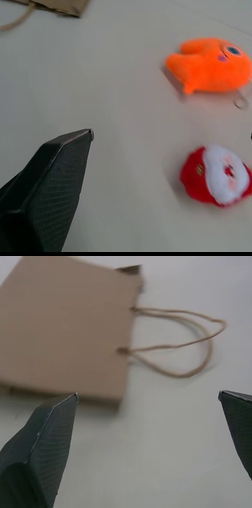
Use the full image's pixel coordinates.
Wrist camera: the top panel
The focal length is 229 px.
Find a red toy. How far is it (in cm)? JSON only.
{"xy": [219, 177], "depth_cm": 19.3}
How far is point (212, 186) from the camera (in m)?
0.193
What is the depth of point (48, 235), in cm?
6.2
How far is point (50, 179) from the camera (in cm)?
6.4
